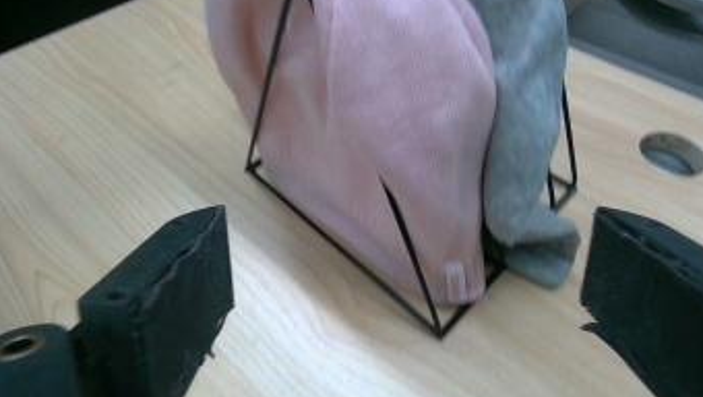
Say the depth of the spot at pixel 668,69. In mm, please. Use a full sentence.
From where the picture was taken, the spot at pixel 668,69 is about 1334 mm away.

Tell me how far it is between the spot at pixel 594,5 and the spot at pixel 668,69. In mm, please. Use a full sentence.
The real-world distance between the spot at pixel 594,5 and the spot at pixel 668,69 is approximately 392 mm.

From where this photo was taken, how far away is the spot at pixel 218,387, in mm? Use a full sentence.
From where the picture was taken, the spot at pixel 218,387 is about 249 mm away.

Which one is less deep in the scene, the spot at pixel 69,149 or the spot at pixel 656,38? Use a full sentence.
Between the spot at pixel 69,149 and the spot at pixel 656,38, the lens is nearest to the spot at pixel 69,149.

How far into the scene is the spot at pixel 594,5, counting from the camera, in mm? Use a full sentence.
The camera sees the spot at pixel 594,5 at a depth of 1570 mm.

Estimate how far from the lens the spot at pixel 302,73 is. In mm, please. Use a full sentence.
The spot at pixel 302,73 sits 220 mm from the camera.

Distance from camera to the spot at pixel 216,282: does it exceed 140 mm? (yes/no)
No

The spot at pixel 656,38 to the spot at pixel 302,73, how far, in mm? Use a full sentence.
The Euclidean distance from the spot at pixel 656,38 to the spot at pixel 302,73 measures 1654 mm.

